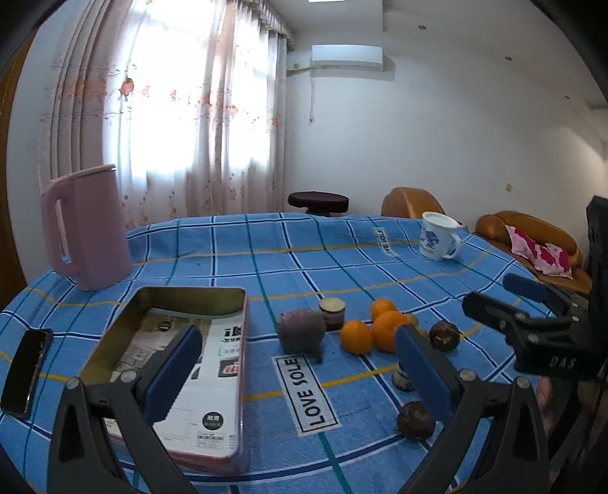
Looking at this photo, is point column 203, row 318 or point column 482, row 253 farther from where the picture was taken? Point column 482, row 253.
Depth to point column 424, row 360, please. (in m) 0.075 m.
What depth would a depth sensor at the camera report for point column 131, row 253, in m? 0.421 m.
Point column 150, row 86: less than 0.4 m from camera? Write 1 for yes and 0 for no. 0
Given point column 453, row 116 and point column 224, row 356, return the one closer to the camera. Point column 224, row 356.
